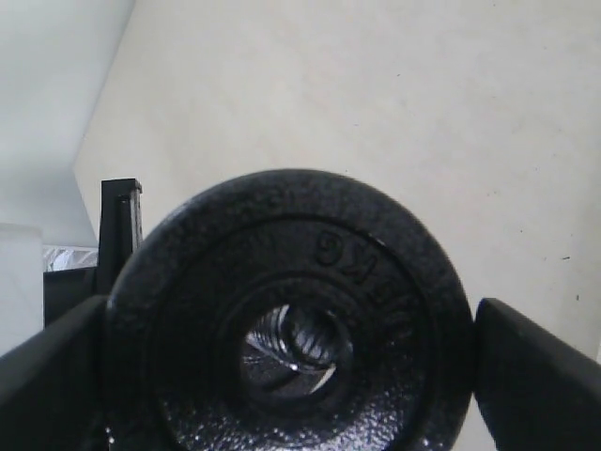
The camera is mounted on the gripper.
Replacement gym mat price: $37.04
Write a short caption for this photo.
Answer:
Black weight plate above a pale surface
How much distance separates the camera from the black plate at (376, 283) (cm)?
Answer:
10.2 cm
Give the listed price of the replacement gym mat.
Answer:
The replacement gym mat is priced at $37.04.
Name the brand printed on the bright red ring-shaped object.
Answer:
The ring-shaped object is black, not red; no brand is readable.
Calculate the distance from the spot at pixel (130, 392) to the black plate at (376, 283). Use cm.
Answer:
5.5 cm
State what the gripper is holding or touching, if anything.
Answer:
A black weight plate
